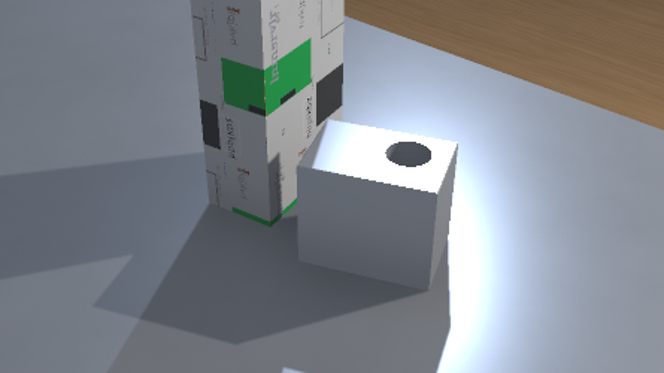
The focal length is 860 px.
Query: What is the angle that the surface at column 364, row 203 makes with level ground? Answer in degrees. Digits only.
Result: 90
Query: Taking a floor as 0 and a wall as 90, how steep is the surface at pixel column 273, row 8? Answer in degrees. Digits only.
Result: 90
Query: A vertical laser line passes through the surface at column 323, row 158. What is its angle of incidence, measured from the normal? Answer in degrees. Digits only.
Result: 0
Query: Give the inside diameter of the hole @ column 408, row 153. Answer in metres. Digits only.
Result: 0.021
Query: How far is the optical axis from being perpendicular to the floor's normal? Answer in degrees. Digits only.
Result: 36
